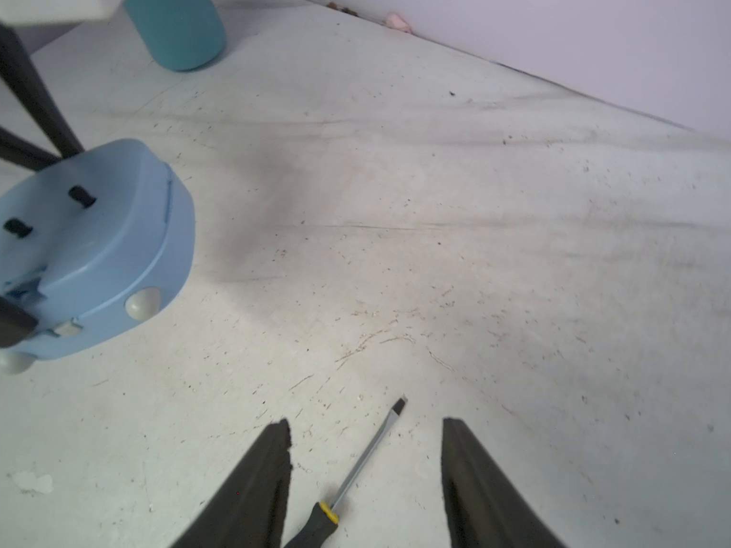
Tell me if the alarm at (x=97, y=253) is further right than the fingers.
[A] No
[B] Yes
A

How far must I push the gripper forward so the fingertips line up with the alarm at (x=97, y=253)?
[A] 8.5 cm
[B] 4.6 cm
B

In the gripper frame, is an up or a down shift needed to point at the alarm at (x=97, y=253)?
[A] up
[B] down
A

